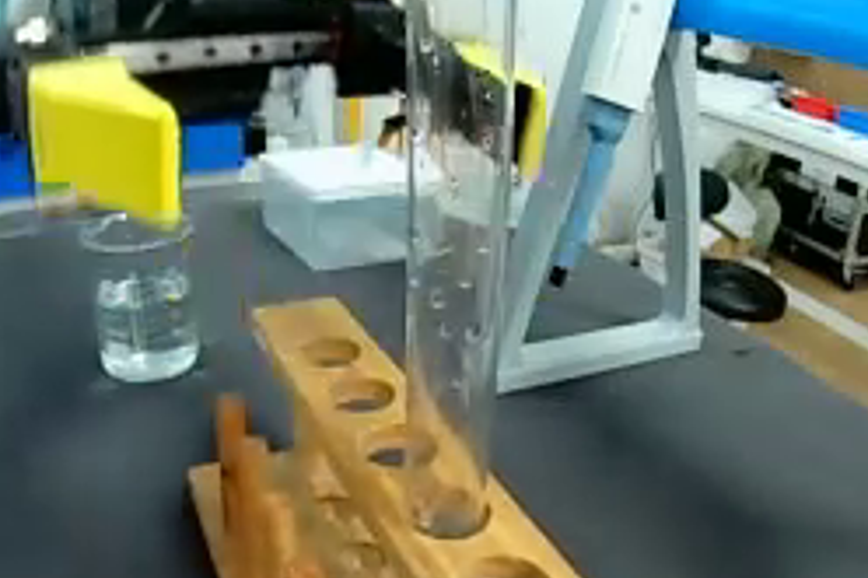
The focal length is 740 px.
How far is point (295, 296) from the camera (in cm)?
51.0
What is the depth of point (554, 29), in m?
2.50
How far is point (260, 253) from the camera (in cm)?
58.4
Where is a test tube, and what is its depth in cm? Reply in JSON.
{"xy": [463, 12], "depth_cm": 11.3}
